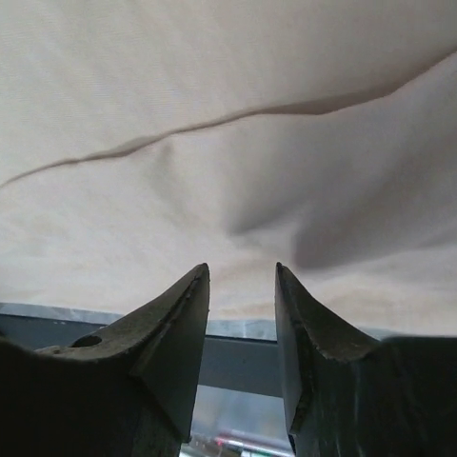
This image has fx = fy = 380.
The gap from the gripper tips to the tan cloth seen at <404, 202> is around seven centimetres.
